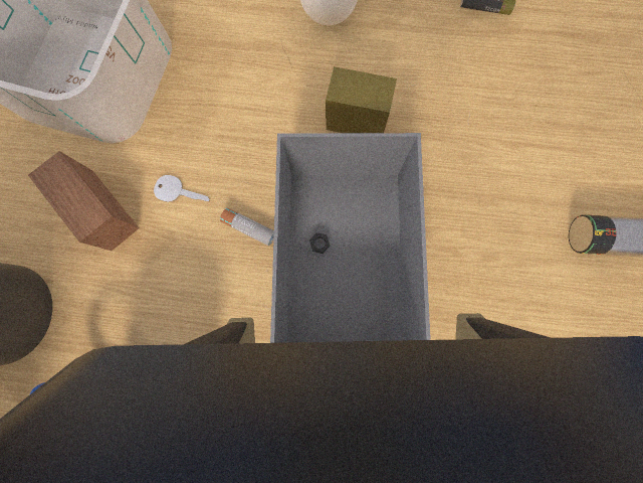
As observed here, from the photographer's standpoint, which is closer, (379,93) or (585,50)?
(379,93)

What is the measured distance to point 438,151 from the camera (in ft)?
1.124

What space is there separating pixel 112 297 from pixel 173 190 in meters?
0.110

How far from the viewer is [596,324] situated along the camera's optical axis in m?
0.310

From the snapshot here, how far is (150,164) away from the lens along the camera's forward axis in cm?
34.7

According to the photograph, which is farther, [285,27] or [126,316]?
[285,27]

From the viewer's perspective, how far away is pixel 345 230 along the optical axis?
32.7 centimetres

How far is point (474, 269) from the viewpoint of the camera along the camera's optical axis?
321mm

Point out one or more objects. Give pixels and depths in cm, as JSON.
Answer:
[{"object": "block", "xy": [358, 102], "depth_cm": 29.9}, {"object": "key", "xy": [174, 190], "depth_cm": 33.8}, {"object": "nut", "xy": [319, 236], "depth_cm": 31.9}, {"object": "battery", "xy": [247, 226], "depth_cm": 31.8}, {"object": "bin", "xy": [361, 232], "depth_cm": 32.6}]

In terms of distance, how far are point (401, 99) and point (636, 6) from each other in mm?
262

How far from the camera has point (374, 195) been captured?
13.10 inches

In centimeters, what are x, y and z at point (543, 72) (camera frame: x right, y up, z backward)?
(21.8, 16.6, -35.6)

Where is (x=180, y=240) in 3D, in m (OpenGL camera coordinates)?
(-0.130, 0.000, -0.332)

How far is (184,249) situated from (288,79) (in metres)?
0.194

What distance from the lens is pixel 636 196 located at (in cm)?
33.0

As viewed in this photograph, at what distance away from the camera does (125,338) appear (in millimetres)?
316

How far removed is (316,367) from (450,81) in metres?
0.363

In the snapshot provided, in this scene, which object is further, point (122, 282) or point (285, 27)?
point (285, 27)
